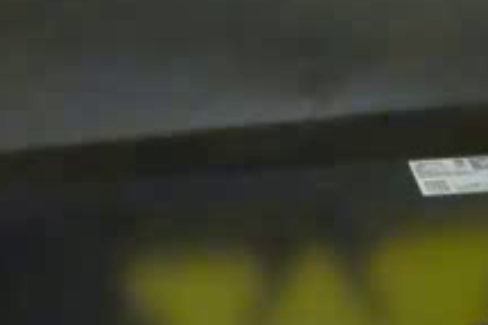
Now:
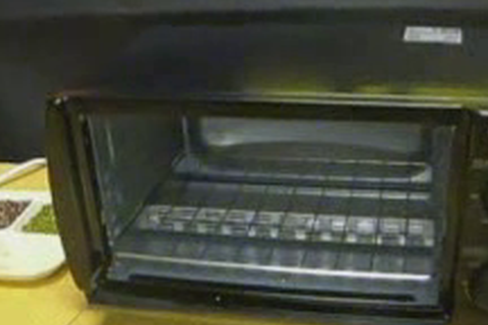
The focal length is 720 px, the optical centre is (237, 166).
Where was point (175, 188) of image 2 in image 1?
out of view
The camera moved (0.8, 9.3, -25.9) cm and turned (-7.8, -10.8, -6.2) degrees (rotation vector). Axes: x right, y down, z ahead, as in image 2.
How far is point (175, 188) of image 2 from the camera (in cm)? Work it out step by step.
Same point in image 1: out of view, so can't triangulate
Depth ≈ 60.4 cm
